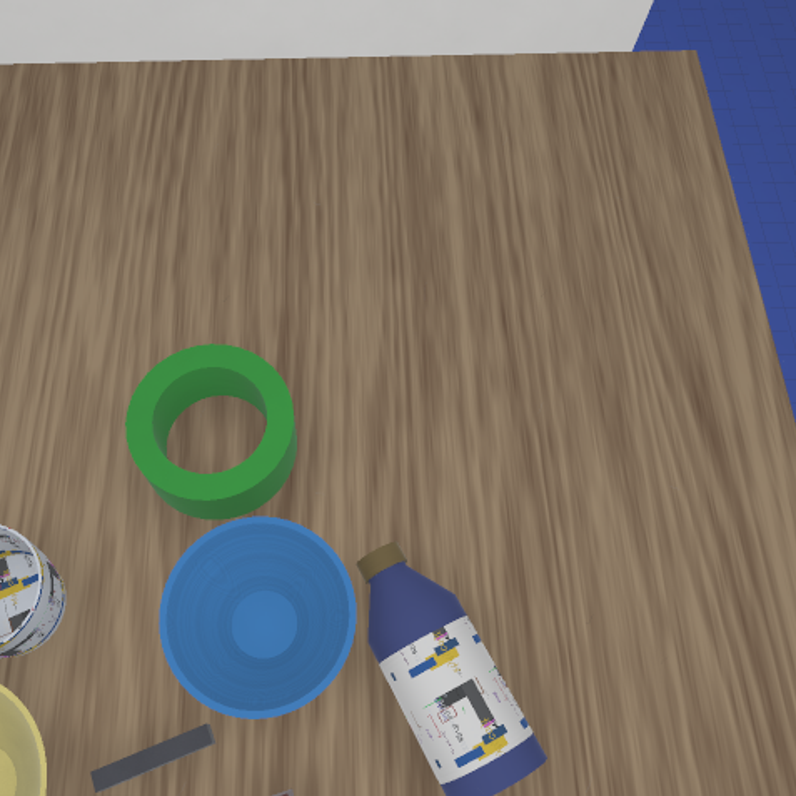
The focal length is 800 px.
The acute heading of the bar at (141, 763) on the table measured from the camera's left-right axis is 24°.
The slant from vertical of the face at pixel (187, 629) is 33°.
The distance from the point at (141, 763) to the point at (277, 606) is 12 cm.
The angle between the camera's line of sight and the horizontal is 66°.
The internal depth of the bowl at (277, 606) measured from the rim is 5 cm.
